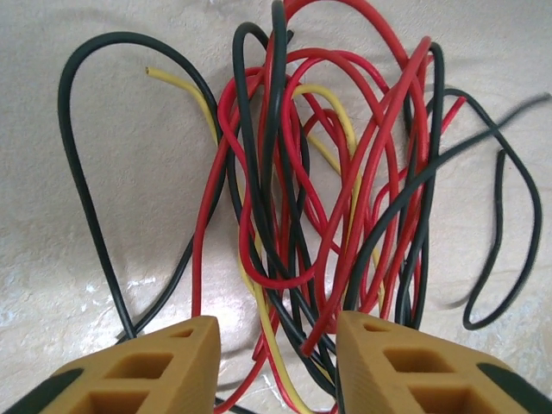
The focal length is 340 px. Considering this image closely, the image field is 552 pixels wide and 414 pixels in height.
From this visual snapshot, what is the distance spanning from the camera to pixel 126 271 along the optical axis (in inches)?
5.18

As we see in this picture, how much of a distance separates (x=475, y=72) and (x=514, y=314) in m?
0.140

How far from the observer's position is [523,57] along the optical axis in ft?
0.570

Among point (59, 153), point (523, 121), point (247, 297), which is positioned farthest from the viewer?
point (523, 121)

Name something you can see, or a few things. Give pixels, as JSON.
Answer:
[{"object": "cables", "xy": [328, 172]}]

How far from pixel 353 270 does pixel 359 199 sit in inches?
0.81

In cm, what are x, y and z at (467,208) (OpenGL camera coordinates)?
(10.3, -0.2, -17.6)

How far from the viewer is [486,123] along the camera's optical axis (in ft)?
0.564

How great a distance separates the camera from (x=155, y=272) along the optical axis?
0.135 meters

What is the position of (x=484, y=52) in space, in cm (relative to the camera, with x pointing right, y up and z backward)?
(10.6, 7.6, -16.6)

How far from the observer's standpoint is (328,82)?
0.145 m

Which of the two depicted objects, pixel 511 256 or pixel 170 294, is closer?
pixel 170 294

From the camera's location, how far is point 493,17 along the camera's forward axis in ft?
0.541

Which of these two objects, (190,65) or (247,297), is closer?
(190,65)

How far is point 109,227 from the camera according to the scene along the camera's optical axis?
12.8cm

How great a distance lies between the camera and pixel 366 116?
0.152 m

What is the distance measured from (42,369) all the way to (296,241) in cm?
11.0

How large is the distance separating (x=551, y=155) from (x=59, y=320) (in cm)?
25.7
